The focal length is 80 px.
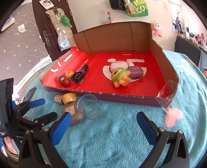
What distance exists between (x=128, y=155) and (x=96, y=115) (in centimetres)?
9.6

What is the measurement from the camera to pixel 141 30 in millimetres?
213

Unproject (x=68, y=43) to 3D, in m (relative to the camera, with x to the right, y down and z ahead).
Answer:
(-0.526, -0.686, 0.952)

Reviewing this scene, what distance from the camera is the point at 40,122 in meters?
0.095

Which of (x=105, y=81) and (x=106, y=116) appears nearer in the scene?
(x=106, y=116)

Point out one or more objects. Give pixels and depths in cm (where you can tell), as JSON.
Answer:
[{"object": "clear plastic cup", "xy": [89, 106]}, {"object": "mauve bottle", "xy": [136, 72], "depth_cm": 17.5}]

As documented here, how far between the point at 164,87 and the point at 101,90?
134 millimetres

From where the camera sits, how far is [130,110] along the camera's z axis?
0.139m

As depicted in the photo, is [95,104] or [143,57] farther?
[143,57]

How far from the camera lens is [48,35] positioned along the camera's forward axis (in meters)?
0.682

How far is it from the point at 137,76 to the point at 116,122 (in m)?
0.120

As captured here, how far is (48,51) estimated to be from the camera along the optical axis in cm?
76.7

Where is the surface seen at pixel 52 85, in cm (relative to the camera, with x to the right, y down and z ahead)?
(-18.5, -1.7, 24.2)

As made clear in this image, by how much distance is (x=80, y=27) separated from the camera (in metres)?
1.117

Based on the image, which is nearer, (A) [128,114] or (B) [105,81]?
(A) [128,114]

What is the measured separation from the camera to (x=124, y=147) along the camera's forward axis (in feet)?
0.316

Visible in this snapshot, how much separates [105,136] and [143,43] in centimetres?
33.5

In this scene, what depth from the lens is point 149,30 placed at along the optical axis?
193 millimetres
